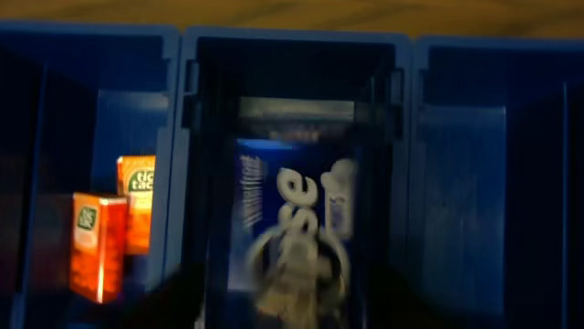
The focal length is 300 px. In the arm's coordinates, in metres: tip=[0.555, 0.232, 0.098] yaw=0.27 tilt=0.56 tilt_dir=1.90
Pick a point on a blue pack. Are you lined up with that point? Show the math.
Blue pack: pixel (283, 243)
Going straight down, the gripper lands at: (296, 226)
Offset right in the picture ≈ -0.008 m
Offset up in the picture ≈ -0.010 m
Picture right, in the arm's axes = (cos(yaw), sin(yaw)) = (cos(0.27), sin(0.27)) = (0.964, 0.267)
Picture up, in the arm's axes = (-sin(yaw), cos(yaw)) = (-0.267, 0.964)
Move = offset right × picture right + offset up × picture up = -0.008 × (0.964, 0.267) + (-0.010) × (-0.267, 0.964) = (-0.005, -0.012) m
New position = tip + move = (0.555, 0.232) + (-0.005, -0.012) = (0.550, 0.220) m
Distance to move = √((-0.005)² + (-0.012)²) = 0.013 m
Lined up (within 0.02 m)? 0.013 < 0.02, so yes
